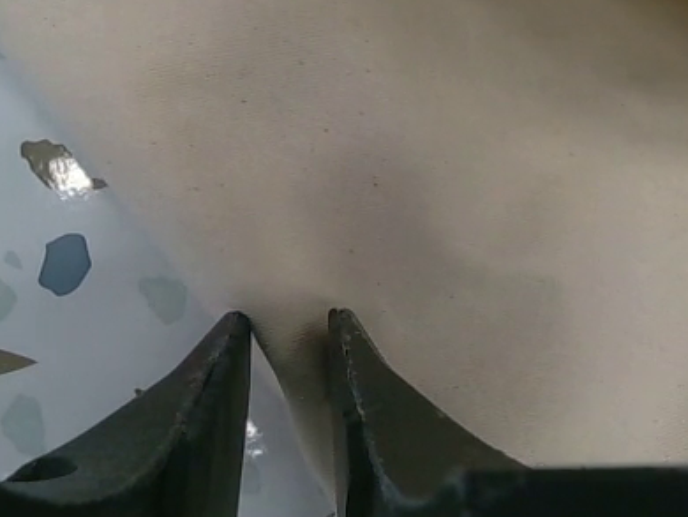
Q: So how far away from us is the point at 609,443 in this picture (mm)?
A: ~183 millimeters.
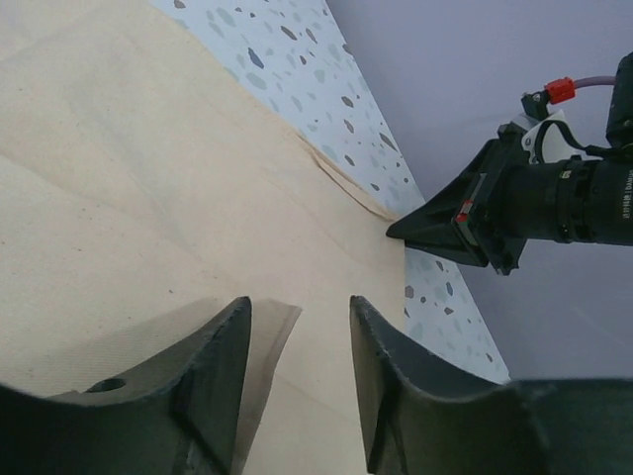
Q: So how far away from us is the point at 135,224 in this picture (mm)?
A: ~197 millimeters.
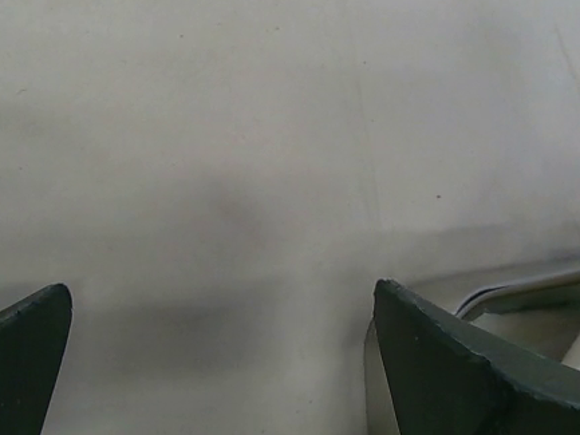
Q: So how far away from us is the point at 2,137 in this picture (mm)?
A: ~149 millimeters.
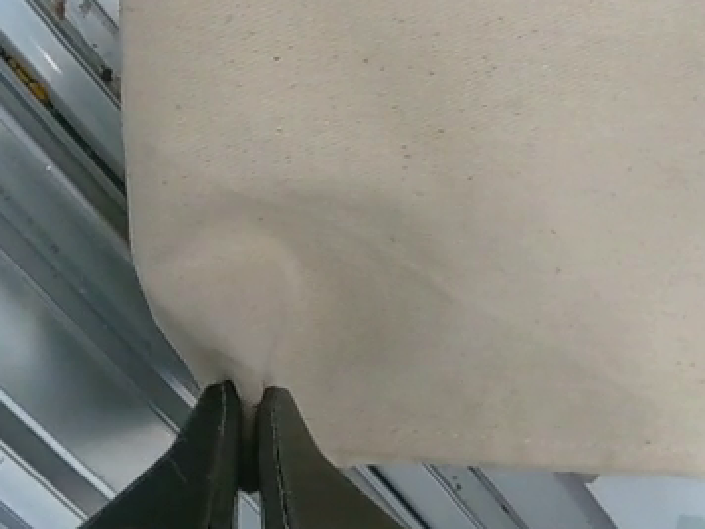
Q: So how far away from us is the point at 264,46 in this picture (mm)?
A: ~133 millimeters.
